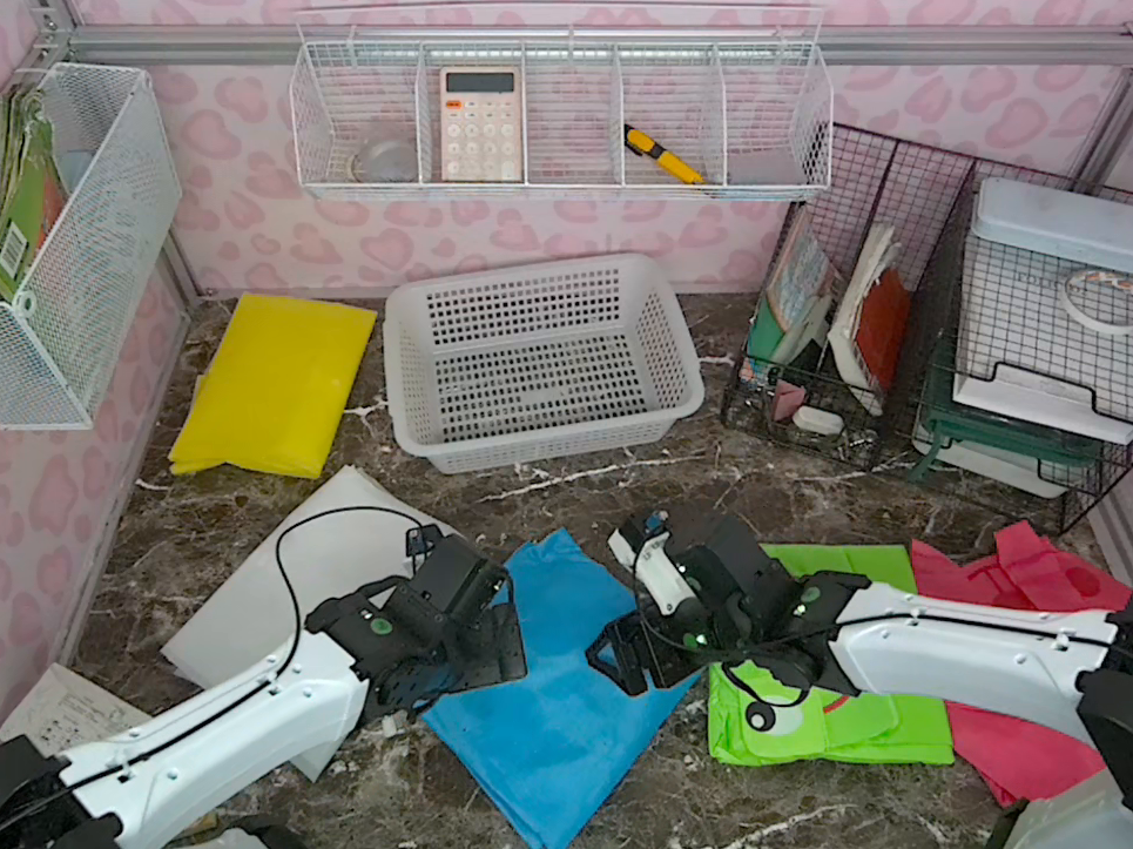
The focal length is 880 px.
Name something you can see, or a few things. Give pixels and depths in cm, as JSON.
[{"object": "yellow folded raincoat", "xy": [275, 389], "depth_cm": 112.3}, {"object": "white flat box", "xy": [1054, 350], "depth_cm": 89.0}, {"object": "clear tape roll", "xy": [380, 160], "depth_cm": 94.0}, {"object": "pink calculator", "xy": [480, 109], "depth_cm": 95.3}, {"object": "yellow utility knife", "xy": [638, 141], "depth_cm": 99.5}, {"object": "black wire desk organizer", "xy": [1019, 339], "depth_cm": 89.8}]
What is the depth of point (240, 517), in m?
1.01
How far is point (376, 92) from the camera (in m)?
0.99
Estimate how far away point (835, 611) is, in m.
0.63
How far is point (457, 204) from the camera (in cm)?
117.0
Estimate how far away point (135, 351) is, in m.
1.16
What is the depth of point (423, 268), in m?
1.25
